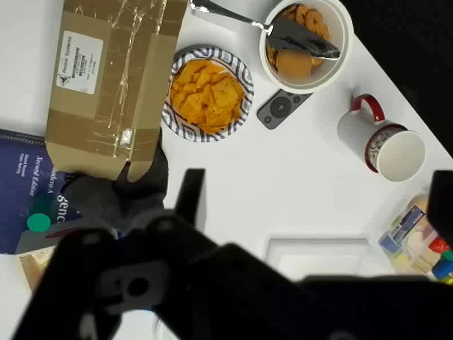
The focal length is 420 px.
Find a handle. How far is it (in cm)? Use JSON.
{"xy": [378, 116], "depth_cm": 67.9}
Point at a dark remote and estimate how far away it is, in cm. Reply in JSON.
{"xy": [285, 102], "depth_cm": 70.0}
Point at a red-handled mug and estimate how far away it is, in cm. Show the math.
Pixel: (389, 145)
Edge pixels: (347, 112), (418, 171)
Size in pixels = sqrt((418 - 347)^2 + (171 - 112)^2) = 92 px
Real size: about 15.0 cm
Distance from the camera = focal length * real size / size in pixels = 420 * 15.0 / 92 = 68.5 cm
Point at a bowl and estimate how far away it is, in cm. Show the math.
Pixel: (187, 130)
Edge pixels: (199, 141), (220, 48)
Size in pixels = sqrt((220 - 199)^2 + (141 - 48)^2) = 95 px
Real size: about 15.1 cm
Distance from the camera = focal length * real size / size in pixels = 420 * 15.1 / 95 = 66.8 cm
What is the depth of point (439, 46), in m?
1.612
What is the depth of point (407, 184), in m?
0.846
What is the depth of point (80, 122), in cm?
57.9
